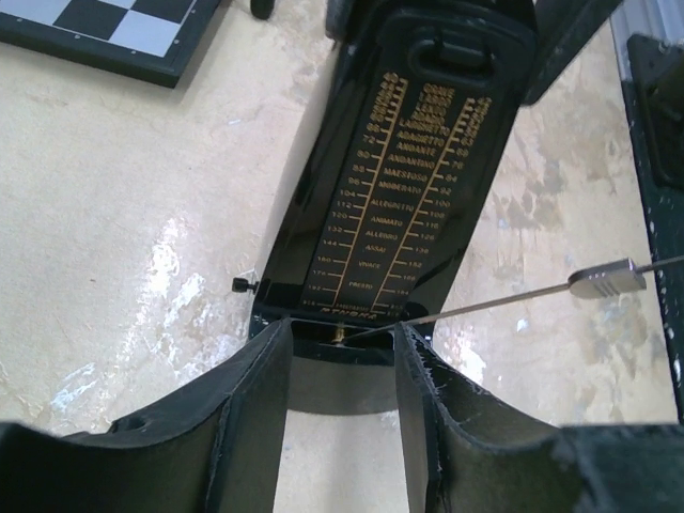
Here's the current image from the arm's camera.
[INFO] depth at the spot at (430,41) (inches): 3.8
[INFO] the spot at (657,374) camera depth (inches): 11.3
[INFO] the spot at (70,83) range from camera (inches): 12.3
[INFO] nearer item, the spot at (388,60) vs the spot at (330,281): spot at (388,60)
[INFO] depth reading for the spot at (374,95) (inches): 4.2
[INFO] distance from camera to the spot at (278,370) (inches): 5.0
